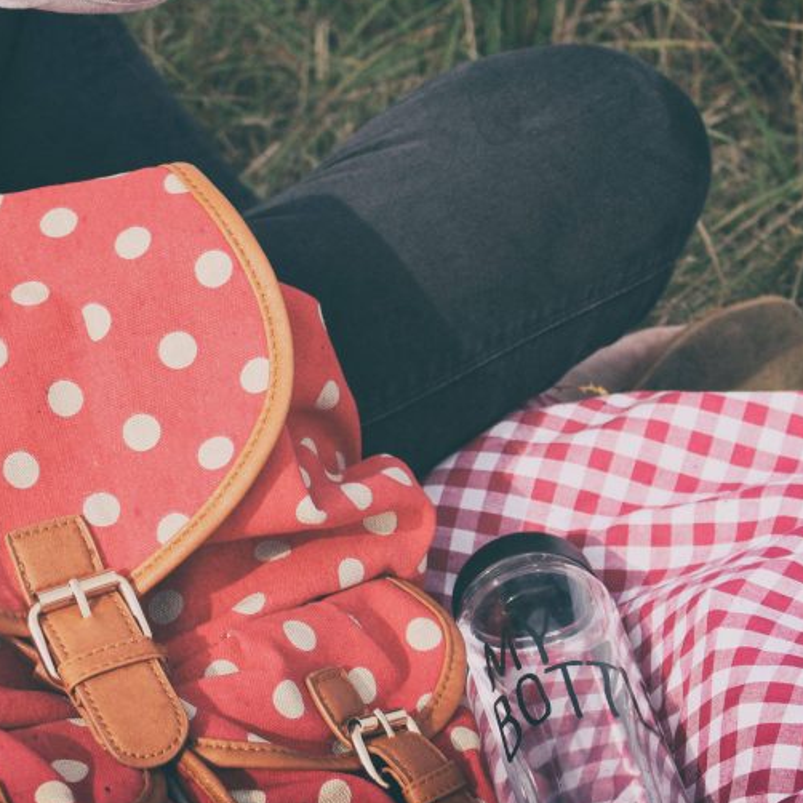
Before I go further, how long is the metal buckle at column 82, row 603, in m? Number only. 0.046
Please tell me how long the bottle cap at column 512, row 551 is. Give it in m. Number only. 0.057
